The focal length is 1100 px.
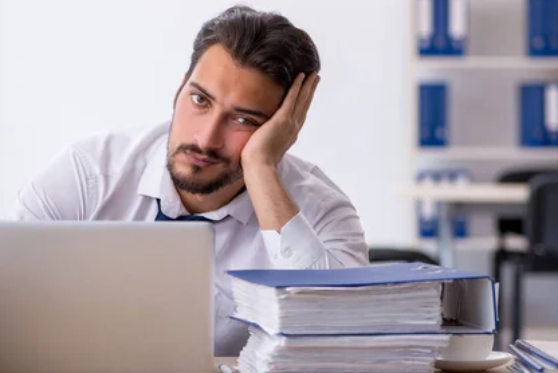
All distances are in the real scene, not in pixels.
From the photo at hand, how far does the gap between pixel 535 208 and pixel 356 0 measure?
68.3 inches

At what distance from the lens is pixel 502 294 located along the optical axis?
5.69 m

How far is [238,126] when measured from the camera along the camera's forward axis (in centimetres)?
189

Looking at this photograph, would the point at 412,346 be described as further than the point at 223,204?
No

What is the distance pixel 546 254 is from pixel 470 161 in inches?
54.1

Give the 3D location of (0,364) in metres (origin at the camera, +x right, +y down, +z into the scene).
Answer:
(-0.32, 0.20, 1.27)

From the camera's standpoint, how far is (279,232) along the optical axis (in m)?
1.75

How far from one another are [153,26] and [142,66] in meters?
0.21

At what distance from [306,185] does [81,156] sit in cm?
41

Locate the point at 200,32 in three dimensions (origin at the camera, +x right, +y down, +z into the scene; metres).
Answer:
(-0.14, -0.28, 2.02)

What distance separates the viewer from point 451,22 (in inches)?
204

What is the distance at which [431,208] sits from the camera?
5.29 meters

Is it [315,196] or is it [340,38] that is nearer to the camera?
[315,196]

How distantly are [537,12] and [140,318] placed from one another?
14.0 ft

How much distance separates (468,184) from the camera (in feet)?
17.3

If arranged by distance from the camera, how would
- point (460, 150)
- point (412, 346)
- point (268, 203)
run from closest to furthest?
point (412, 346), point (268, 203), point (460, 150)

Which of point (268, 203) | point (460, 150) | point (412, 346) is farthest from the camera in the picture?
point (460, 150)

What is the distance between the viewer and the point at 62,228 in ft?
4.15

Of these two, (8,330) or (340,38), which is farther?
(340,38)

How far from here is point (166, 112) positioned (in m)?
5.48

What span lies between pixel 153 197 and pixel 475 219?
381 cm

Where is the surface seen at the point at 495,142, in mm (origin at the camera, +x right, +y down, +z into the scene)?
(1098, -221, 5606)

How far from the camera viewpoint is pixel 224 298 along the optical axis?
1.85 meters
